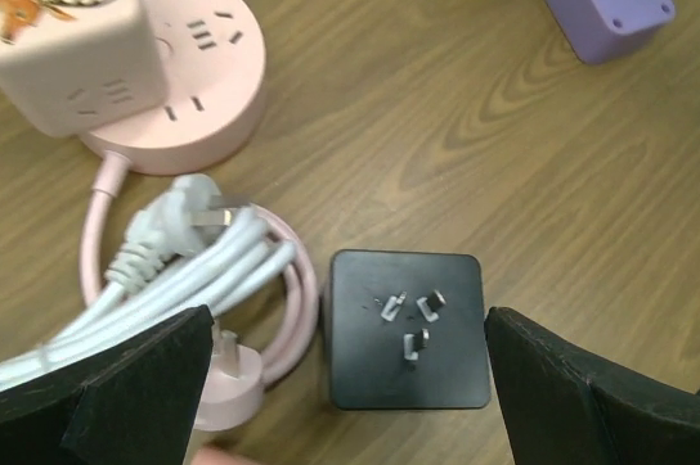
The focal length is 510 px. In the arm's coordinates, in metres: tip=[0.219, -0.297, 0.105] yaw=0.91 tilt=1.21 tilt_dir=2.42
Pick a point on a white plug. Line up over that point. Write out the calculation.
White plug: pixel (52, 17)
Spot straight below the gripper: (338, 335)
Error right in the image ≈ -0.100 m
Error up in the image ≈ 0.096 m
Image right, in the arm's axes = (cos(yaw), sin(yaw)) = (cos(0.91), sin(0.91)) = (0.614, 0.790)
Image up, in the arm's axes = (-sin(yaw), cos(yaw)) = (-0.790, 0.614)
Move = error right * image right + error up * image up = -0.100 * (0.614, 0.790) + 0.096 * (-0.790, 0.614) = (-0.137, -0.020) m
Target = tip + move = (0.219, -0.297) + (-0.137, -0.020) = (0.082, -0.317) m
Length of the move = sqrt((-0.137)^2 + (-0.020)^2) = 0.138 m
Lined up before the move (within 0.02 m)? 0.138 >= 0.02, so no
